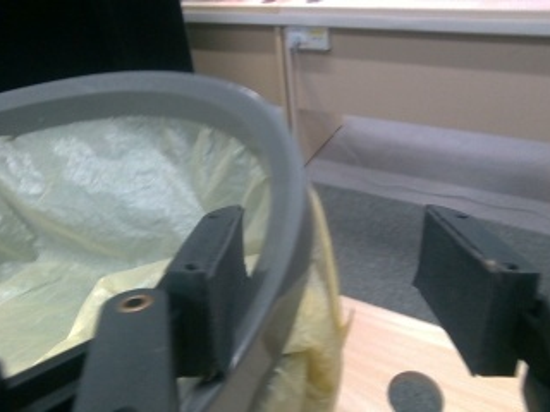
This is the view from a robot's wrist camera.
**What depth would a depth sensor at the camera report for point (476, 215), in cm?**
145.6 centimetres

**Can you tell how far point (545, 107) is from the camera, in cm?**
119.9 centimetres

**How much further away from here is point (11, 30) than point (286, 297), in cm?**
104.8 centimetres

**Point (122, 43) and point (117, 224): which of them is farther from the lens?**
point (122, 43)

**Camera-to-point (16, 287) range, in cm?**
21.7 centimetres

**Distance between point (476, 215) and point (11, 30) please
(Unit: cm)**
171.1 centimetres

